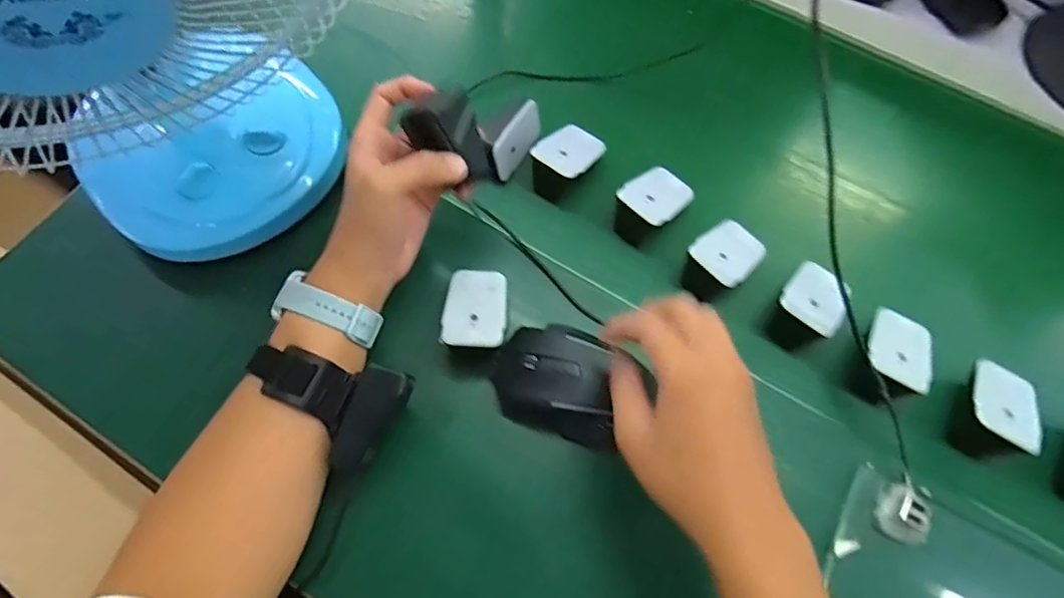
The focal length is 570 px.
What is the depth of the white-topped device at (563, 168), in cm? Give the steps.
Opposite edges: (591, 134), (535, 192)
Real size ≈ 7.2 cm
Apparent size = √((591 − 535)² + (192 − 134)²) = 81 px
Depth = focal length × real size / apparent size = 570 × 7.2 / 81 = 50.7 cm
